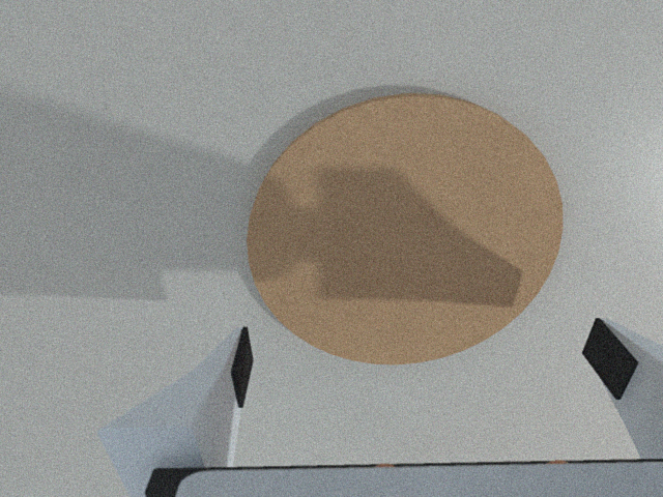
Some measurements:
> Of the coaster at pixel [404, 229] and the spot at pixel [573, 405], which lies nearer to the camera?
the coaster at pixel [404, 229]
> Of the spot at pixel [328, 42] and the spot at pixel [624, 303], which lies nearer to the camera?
the spot at pixel [328, 42]
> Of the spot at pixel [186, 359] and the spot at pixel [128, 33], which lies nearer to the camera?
the spot at pixel [128, 33]
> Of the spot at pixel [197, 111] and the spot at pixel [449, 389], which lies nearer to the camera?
the spot at pixel [197, 111]
